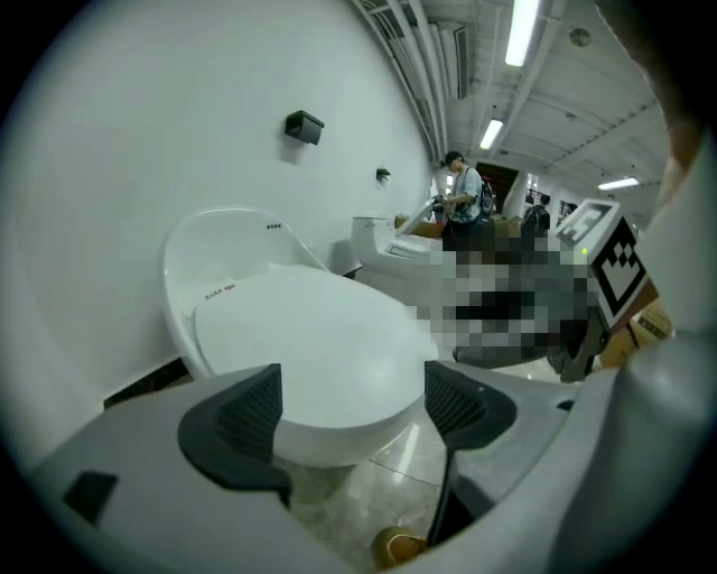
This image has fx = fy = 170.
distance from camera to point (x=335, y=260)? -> 1335 mm
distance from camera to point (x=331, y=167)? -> 980 mm
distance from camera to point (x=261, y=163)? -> 596 mm
